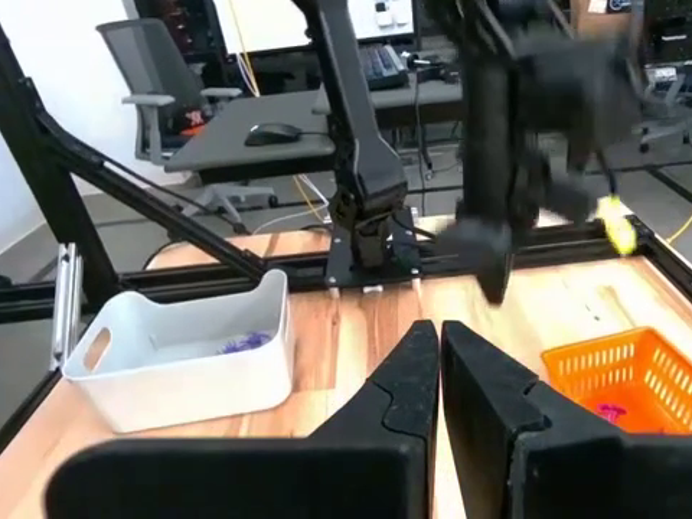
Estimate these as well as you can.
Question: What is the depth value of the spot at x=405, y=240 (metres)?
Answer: 0.653 m

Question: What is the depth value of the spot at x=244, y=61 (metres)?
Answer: 2.860 m

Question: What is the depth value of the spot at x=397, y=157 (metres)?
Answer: 0.548 m

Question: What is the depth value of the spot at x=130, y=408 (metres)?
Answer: 0.448 m

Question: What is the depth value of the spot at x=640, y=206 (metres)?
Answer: 2.376 m

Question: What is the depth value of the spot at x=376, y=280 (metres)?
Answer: 0.602 m

